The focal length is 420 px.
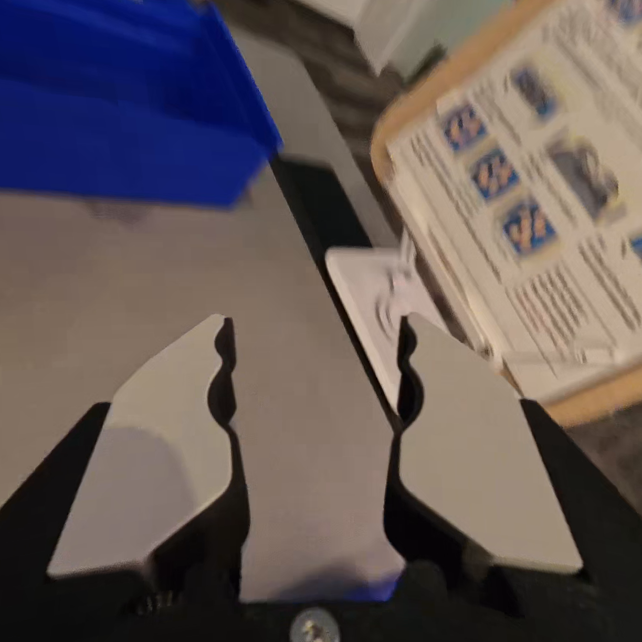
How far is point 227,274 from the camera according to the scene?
43.1 cm

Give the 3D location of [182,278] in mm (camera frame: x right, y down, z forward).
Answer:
(-131, -38, 401)

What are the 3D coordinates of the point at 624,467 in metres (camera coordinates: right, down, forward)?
(1.586, 0.776, 2.172)

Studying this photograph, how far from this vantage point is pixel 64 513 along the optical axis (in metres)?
0.067

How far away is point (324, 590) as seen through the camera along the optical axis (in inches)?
12.49

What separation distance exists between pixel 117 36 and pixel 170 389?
519 mm

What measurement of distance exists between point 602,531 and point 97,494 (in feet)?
0.270

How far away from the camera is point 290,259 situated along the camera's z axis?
1.629ft

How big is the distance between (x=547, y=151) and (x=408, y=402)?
0.344 meters

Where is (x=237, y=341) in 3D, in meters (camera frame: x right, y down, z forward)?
(-0.079, 0.022, 0.396)

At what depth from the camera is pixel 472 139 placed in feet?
1.290

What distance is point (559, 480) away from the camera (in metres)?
0.073

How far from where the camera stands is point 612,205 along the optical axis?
0.329m

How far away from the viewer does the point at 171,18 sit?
47.6cm

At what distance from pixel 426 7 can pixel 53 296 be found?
3719mm

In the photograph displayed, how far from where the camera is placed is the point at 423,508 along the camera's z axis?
0.068 m
